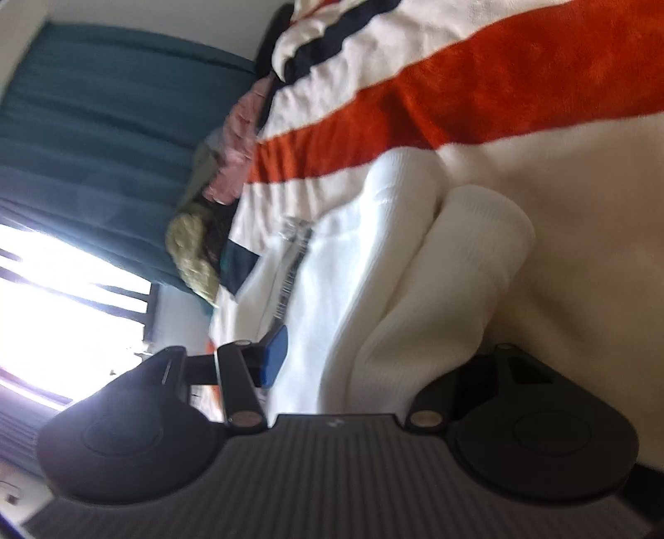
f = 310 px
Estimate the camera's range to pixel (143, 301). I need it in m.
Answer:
Approx. 1.557 m
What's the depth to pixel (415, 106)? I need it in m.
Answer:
Approx. 0.194 m
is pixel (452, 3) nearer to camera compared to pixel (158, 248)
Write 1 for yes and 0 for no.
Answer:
1
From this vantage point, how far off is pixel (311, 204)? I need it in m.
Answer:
Approx. 0.321 m
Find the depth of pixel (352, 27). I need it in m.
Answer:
Approx. 0.329 m
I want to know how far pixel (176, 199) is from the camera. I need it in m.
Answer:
Approx. 1.458 m
